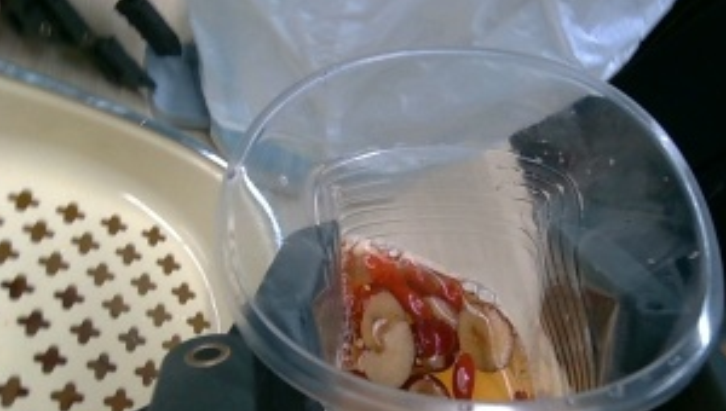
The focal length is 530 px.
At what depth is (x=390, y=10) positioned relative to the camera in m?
0.23

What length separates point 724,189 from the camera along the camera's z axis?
148.7 cm

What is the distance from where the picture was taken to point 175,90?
0.34 metres

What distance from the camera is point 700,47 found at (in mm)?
1332

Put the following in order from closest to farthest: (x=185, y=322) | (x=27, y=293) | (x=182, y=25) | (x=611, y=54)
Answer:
(x=27, y=293) < (x=185, y=322) < (x=611, y=54) < (x=182, y=25)

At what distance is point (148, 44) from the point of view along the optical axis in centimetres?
35.6

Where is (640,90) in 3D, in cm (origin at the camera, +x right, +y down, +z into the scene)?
(78.2, -32.4, 144.4)

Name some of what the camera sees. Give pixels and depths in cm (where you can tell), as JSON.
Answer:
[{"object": "strainer", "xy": [32, 267], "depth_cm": 15.5}, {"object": "cup", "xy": [465, 182]}]

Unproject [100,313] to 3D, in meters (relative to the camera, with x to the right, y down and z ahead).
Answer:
(-0.079, 0.033, 0.161)

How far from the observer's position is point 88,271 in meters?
0.16

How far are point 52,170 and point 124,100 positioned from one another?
0.590 feet

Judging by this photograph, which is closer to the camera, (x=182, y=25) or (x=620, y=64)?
(x=620, y=64)

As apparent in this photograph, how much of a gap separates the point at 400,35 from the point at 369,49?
0.052ft

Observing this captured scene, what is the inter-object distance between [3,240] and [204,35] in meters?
0.17

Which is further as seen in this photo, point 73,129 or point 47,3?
point 47,3

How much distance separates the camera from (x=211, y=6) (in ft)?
0.88

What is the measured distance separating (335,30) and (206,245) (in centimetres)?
12.0

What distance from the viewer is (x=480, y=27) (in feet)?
0.80
